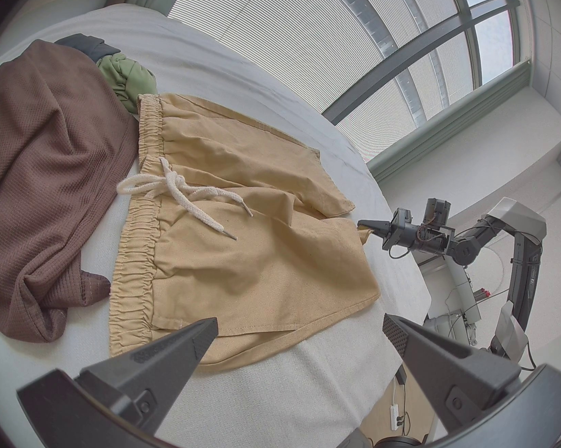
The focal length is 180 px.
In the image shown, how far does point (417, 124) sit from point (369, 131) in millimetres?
548

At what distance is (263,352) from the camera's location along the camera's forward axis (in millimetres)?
153

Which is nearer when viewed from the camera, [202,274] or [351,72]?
[202,274]

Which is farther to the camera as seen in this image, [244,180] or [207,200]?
[244,180]

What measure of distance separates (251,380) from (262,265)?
0.123 metres

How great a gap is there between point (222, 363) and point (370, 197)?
87.0 cm

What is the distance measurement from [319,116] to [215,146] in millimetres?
1114

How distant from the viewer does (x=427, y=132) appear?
125.6cm

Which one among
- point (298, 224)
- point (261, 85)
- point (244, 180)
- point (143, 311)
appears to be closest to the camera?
point (143, 311)

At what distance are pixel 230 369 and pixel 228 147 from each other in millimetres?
243

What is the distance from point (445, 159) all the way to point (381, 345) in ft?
6.865

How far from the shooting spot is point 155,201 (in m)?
0.147

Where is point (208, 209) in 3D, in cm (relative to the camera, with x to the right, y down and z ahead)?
(-7.0, -1.4, 16.7)

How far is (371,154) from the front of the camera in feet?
5.369

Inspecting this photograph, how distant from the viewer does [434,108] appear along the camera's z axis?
1135 mm

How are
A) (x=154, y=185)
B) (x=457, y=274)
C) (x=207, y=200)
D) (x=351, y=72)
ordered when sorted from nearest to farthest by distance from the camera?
1. (x=154, y=185)
2. (x=207, y=200)
3. (x=351, y=72)
4. (x=457, y=274)

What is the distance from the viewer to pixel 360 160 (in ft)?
4.019

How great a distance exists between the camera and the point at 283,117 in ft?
1.758

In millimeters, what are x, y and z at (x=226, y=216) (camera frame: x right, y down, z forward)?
(-56, -8, 183)

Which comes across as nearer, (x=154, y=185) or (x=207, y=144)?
(x=154, y=185)

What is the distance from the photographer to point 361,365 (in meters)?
0.225

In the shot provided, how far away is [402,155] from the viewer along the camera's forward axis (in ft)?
4.996

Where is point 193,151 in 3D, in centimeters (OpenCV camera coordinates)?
(-10.2, -8.4, 18.9)
